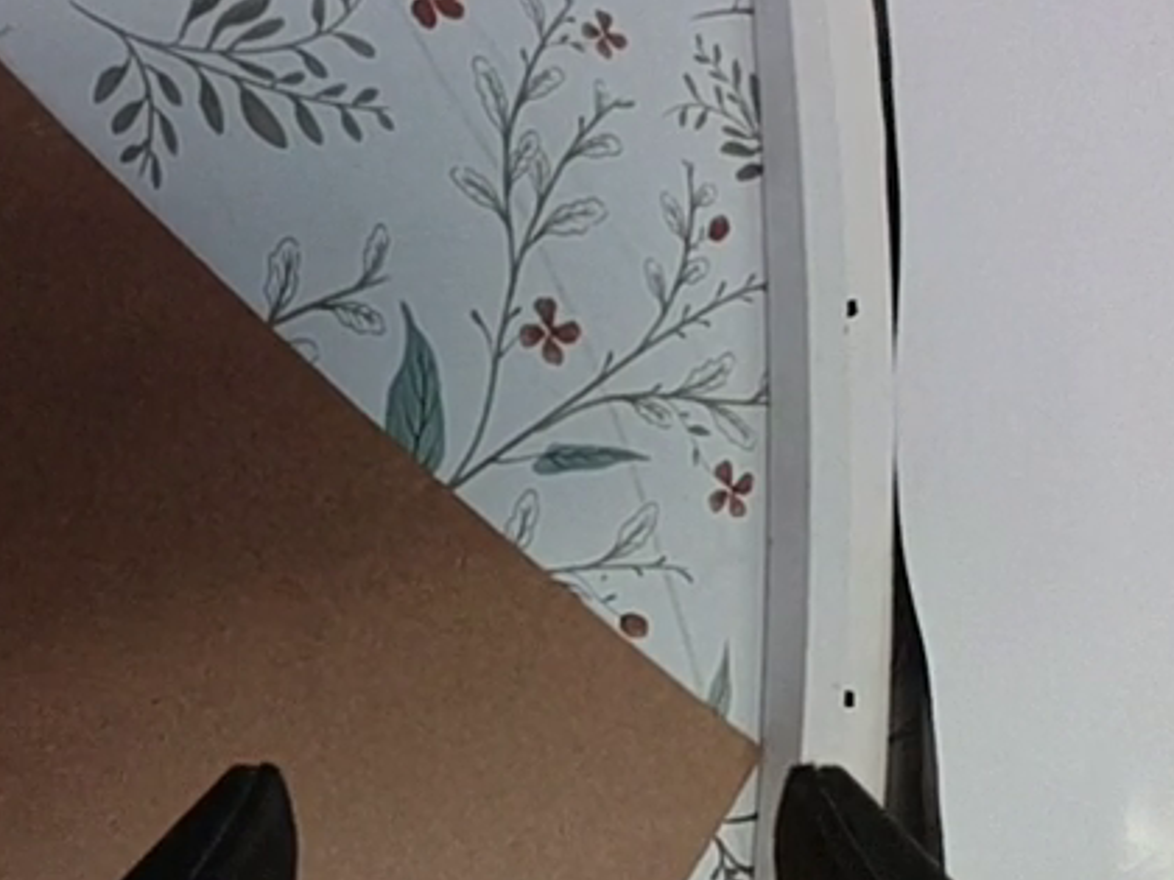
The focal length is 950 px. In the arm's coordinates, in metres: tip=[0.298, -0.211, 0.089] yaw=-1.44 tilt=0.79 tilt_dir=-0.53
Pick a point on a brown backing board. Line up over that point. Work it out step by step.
Brown backing board: at (23, 543)
Where the gripper would land: (295, 670)
Gap right in the picture ≈ -0.050 m
Gap up in the picture ≈ 0.023 m
Picture right, in the arm's axes = (cos(yaw), sin(yaw)) = (cos(-1.44), sin(-1.44)) = (0.130, -0.991)
Picture up, in the arm's axes = (-sin(yaw), cos(yaw)) = (0.991, 0.130)
Move = gap right * picture right + gap up * picture up = -0.050 * (0.130, -0.991) + 0.023 * (0.991, 0.130) = (0.016, 0.053) m
Goal = tip + move = (0.298, -0.211) + (0.016, 0.053) = (0.314, -0.158) m
Distance to move = sqrt(0.016^2 + 0.053^2) = 0.055 m
Already lined up (within 0.02 m)? 0.055 >= 0.02, so no
